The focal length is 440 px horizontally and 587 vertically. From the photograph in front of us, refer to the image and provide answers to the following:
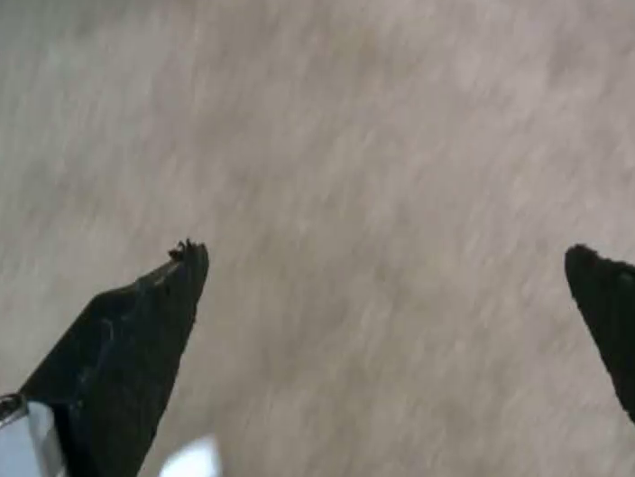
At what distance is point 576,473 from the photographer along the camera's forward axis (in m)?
0.304

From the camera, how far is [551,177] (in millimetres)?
386

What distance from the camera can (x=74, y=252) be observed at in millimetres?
310

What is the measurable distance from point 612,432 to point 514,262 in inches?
4.84

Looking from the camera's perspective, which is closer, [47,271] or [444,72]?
[47,271]

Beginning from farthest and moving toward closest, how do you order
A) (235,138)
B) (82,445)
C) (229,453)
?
(235,138) > (229,453) > (82,445)

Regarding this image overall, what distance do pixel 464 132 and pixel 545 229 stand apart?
0.313 feet

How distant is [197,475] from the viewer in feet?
0.829

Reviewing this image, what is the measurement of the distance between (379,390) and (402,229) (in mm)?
99

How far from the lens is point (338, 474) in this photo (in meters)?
0.285

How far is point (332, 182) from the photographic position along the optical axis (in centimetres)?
35.3

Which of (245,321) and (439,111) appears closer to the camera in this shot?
(245,321)

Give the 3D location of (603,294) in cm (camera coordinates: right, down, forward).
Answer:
(7.0, 1.0, 10.1)

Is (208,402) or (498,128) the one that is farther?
(498,128)

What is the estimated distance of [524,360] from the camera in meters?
0.327

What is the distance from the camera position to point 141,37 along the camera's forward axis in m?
0.371

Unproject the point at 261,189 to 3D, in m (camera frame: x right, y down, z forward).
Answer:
(-0.042, -0.028, 0.343)

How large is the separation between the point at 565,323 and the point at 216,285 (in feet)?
0.905

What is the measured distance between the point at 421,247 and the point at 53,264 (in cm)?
26.2

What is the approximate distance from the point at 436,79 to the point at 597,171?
16.7 centimetres

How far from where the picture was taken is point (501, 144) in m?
0.390

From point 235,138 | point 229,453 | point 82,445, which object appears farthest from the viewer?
point 235,138

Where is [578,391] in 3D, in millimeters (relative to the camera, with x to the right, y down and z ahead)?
(205, 90, 324)
